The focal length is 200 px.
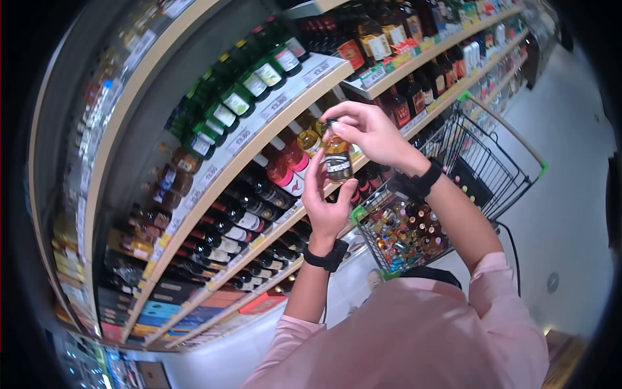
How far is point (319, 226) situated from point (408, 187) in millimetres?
157

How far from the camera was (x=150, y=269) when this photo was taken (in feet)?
2.164

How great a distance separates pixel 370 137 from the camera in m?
0.250

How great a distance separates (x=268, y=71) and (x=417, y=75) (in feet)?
1.874

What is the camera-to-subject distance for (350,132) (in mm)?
273

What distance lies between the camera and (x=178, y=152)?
1.963 feet

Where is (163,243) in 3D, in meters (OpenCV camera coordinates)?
(-0.628, 0.159, 0.617)

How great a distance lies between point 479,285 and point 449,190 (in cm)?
15.8

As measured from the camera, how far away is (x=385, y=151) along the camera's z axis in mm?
247

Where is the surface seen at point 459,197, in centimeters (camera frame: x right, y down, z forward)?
(20.3, -0.9, 24.0)

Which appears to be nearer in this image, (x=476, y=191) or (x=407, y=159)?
(x=407, y=159)

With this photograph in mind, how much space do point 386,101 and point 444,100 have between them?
365 mm

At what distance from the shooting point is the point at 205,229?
734 millimetres

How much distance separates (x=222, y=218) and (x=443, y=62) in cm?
117.8

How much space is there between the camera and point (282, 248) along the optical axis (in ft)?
3.544

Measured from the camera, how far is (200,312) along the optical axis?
1.312m

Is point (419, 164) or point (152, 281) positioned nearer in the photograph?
point (419, 164)

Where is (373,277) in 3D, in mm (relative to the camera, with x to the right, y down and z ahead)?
(401, 546, 1384)

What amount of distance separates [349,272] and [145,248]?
1.508 metres

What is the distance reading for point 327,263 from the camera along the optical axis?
1.233 feet
